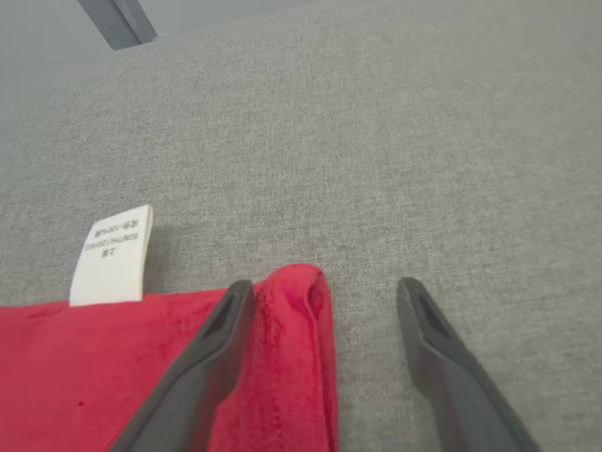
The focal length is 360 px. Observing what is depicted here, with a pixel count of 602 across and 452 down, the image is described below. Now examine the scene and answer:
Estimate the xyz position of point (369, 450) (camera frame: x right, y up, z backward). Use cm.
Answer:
(1.6, -5.2, -7.8)

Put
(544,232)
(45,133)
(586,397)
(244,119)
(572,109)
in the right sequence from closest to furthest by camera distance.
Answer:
(586,397), (544,232), (572,109), (244,119), (45,133)

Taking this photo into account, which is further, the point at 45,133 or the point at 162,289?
the point at 45,133

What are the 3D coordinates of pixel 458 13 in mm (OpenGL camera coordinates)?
(74, 100, -171)

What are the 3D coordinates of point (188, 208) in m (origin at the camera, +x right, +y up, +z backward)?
(-0.040, 0.006, -0.132)

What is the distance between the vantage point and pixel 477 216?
4.15 inches

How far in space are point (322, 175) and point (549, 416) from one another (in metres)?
0.094

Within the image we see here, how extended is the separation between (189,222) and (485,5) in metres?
0.168

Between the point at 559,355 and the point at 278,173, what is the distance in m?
0.101

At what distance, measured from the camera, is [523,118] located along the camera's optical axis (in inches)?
4.85

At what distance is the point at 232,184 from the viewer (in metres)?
0.134

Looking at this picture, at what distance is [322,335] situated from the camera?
94 mm

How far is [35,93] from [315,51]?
0.183 metres

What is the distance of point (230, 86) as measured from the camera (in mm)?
175

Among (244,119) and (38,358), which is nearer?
(38,358)

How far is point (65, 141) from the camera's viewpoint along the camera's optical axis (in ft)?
0.596

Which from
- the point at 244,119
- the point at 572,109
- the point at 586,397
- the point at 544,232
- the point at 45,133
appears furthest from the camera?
the point at 45,133

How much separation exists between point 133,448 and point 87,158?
0.475ft

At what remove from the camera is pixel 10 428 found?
0.100 metres

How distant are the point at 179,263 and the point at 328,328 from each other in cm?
5.5

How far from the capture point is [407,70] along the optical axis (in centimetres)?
15.2

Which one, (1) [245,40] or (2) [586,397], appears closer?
(2) [586,397]

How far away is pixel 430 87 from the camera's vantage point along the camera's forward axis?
0.466 feet
